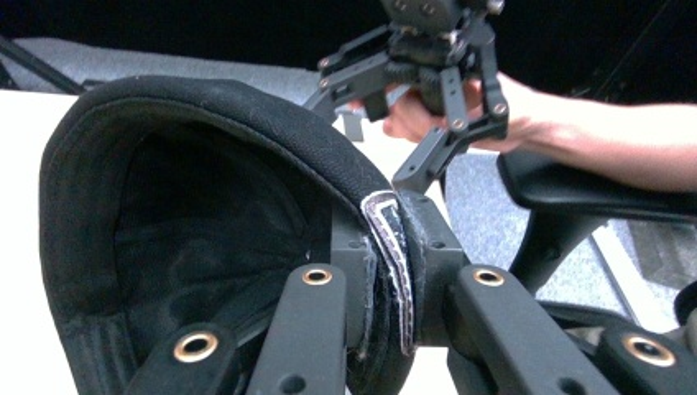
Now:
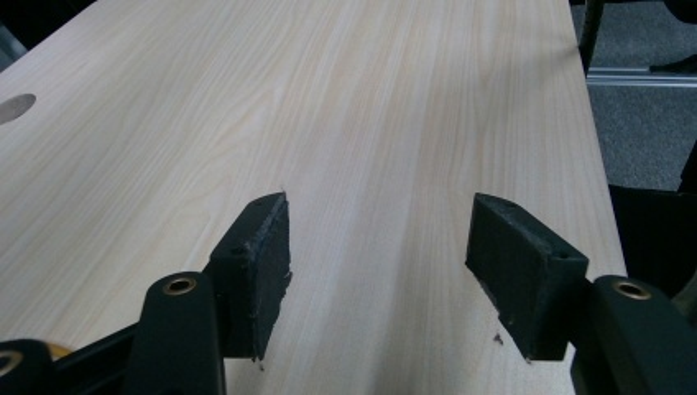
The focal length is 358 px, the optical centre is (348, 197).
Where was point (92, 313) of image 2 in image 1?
out of view
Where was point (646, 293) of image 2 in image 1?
on the gripper
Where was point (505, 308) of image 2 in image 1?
on the gripper
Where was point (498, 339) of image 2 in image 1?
out of view
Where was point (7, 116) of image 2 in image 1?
out of view
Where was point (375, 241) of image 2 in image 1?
out of view
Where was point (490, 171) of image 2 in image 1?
out of view
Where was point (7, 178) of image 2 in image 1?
out of view
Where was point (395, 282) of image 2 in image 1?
out of view
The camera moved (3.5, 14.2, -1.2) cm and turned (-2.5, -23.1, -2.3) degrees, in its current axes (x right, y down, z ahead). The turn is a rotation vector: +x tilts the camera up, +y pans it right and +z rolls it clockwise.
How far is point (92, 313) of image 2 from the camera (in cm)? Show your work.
Same point in image 1: out of view, so can't triangulate
Estimated depth ≈ 20.1 cm
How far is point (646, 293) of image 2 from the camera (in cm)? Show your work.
Same point in image 1: it moves with the camera, so can't triangulate
Estimated depth ≈ 6.5 cm
